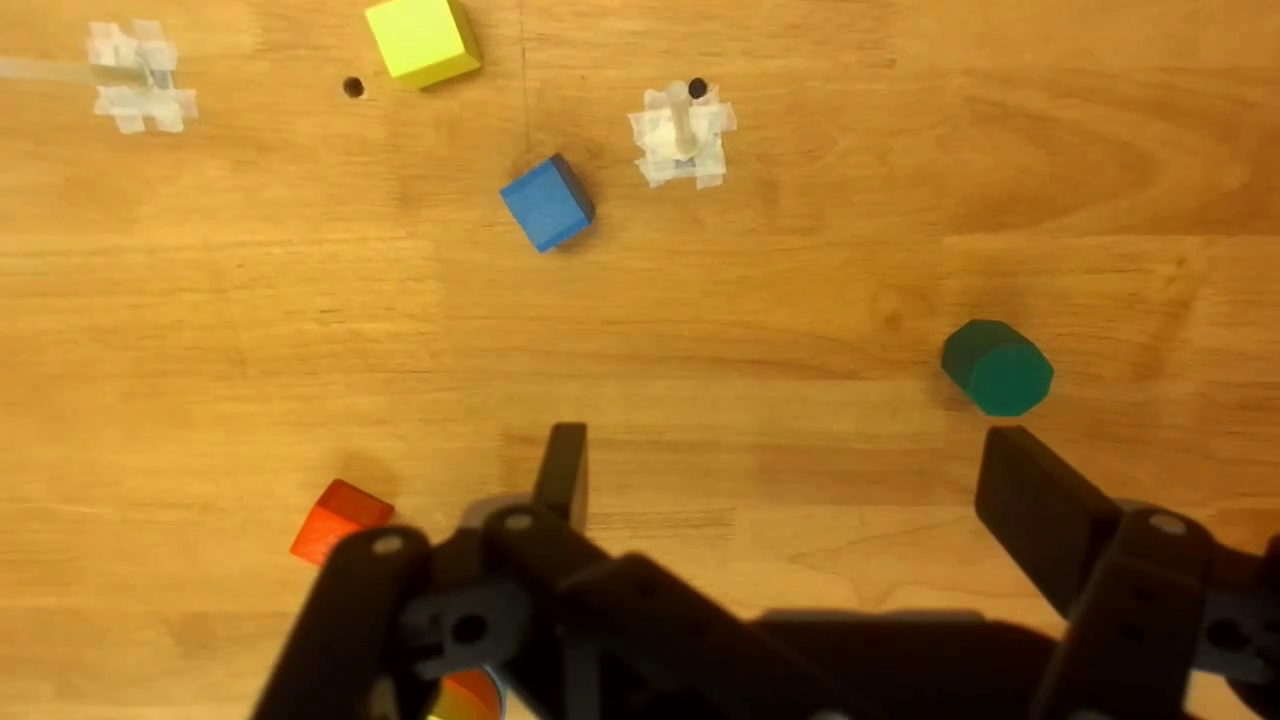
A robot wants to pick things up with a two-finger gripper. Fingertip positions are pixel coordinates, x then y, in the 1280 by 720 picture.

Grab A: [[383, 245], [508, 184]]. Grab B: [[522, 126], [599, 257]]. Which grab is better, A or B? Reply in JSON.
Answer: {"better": "B", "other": "finger_hits_object"}

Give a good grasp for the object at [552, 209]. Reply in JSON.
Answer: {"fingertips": [[509, 228], [598, 170]]}

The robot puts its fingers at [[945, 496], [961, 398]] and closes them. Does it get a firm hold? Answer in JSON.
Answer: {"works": false, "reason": "misses"}

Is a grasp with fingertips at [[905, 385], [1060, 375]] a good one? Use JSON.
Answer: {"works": true}

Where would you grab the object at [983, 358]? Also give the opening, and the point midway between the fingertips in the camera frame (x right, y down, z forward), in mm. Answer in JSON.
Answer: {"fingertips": [[946, 413], [1024, 296]], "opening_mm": 69, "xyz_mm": [172, -4, 370]}

